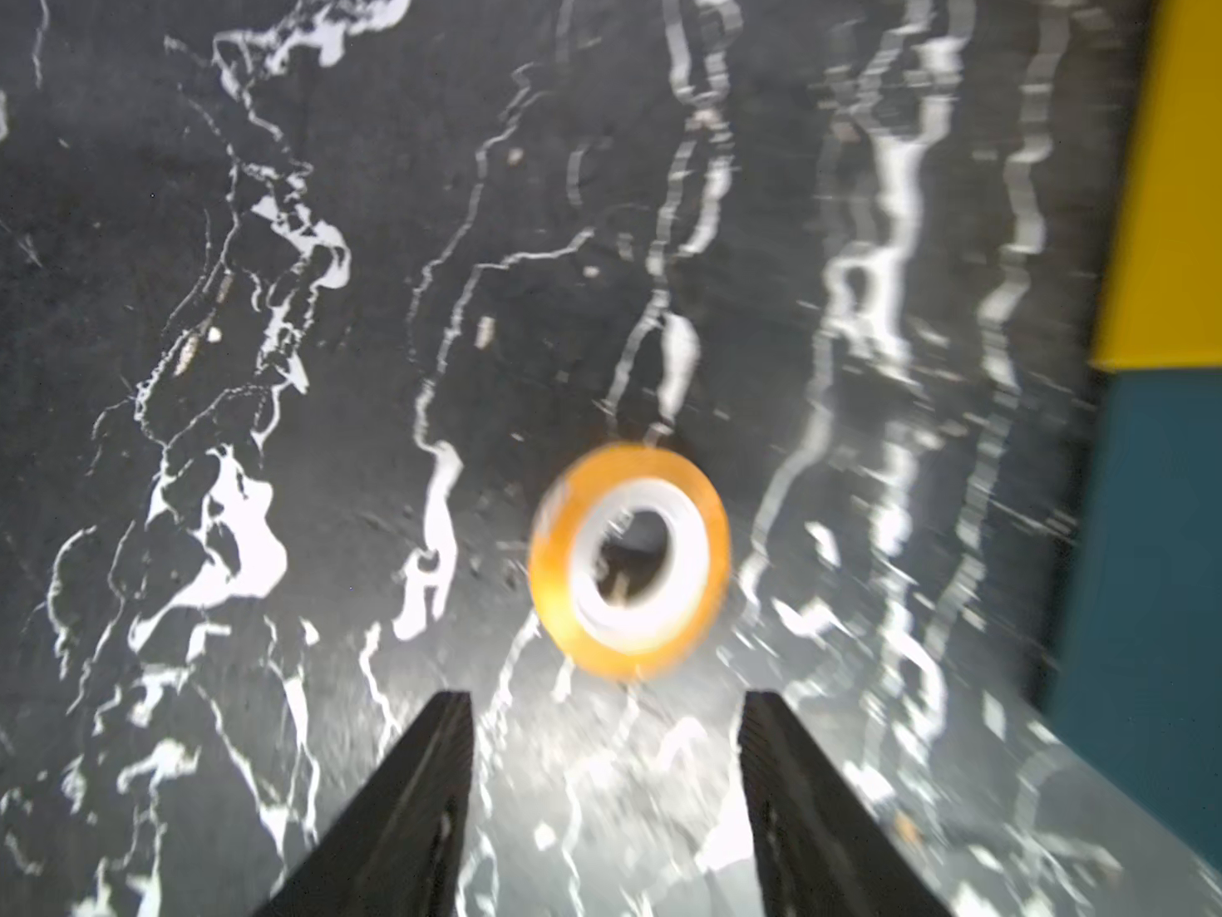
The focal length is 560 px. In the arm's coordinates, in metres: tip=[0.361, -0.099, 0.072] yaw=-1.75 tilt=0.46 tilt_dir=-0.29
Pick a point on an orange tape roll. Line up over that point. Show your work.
Orange tape roll: pixel (621, 638)
Spot straight below the gripper: (602, 604)
Offset right in the image ≈ 0.006 m
Offset up in the image ≈ -0.008 m
Image right, in the arm's axes = (cos(yaw), sin(yaw)) = (cos(-1.75), sin(-1.75)) = (-0.178, -0.984)
Image up, in the arm's axes = (-sin(yaw), cos(yaw)) = (0.984, -0.178)
Move = offset right * image right + offset up * image up = 0.006 * (-0.178, -0.984) + (-0.008) * (0.984, -0.178) = (-0.009, -0.004) m
Goal = tip + move = (0.361, -0.099) + (-0.009, -0.004) = (0.352, -0.103) m
Distance to move = sqrt((-0.009)^2 + (-0.004)^2) = 0.010 m
Already lined up (within 0.02 m)? 0.010 < 0.02, so yes
